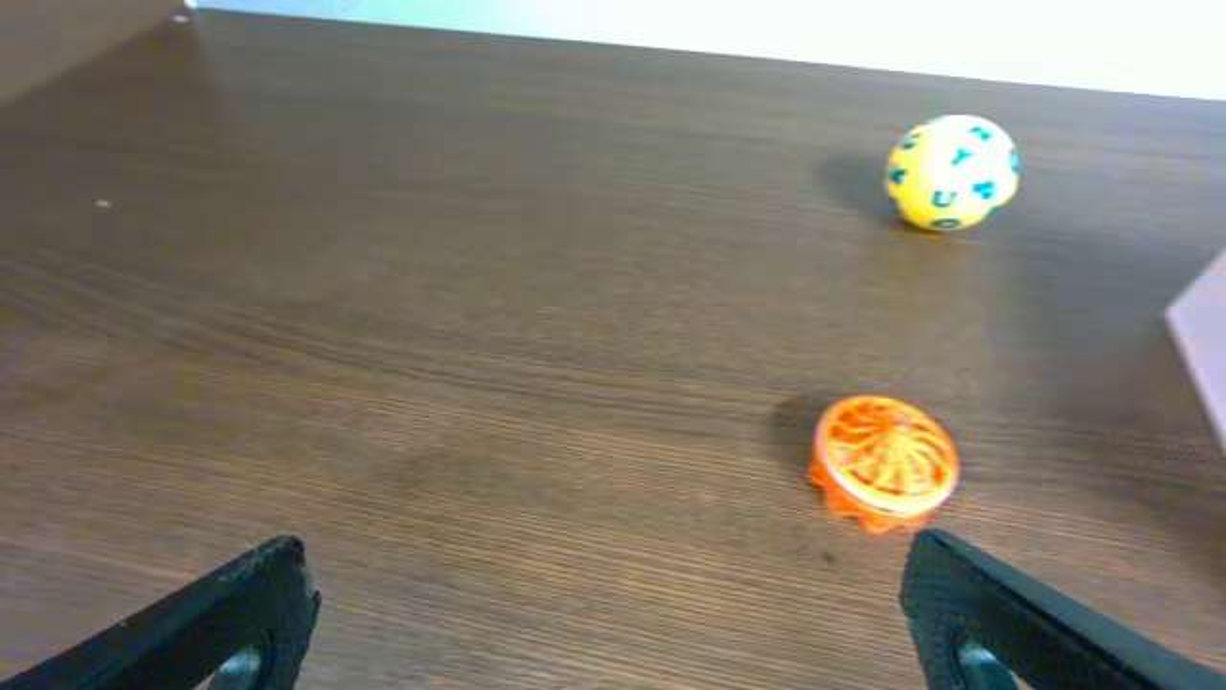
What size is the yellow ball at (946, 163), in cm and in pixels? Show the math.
True size ≈ 6.3 cm
Edges: (919, 126), (986, 218)
Apparent size = √((986 - 919)² + (218 - 126)²) = 114 px
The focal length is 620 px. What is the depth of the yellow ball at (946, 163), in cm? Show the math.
Distance = focal length · true size / apparent size = 620 · 6.3 / 114 = 34.3 cm
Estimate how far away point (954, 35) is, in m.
0.519
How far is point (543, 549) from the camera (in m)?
0.237
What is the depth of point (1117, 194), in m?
0.414
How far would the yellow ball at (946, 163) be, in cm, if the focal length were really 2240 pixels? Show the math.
Distance = focal length · true size / apparent size = 2240 · 6.3 / 114 = 123.8 cm
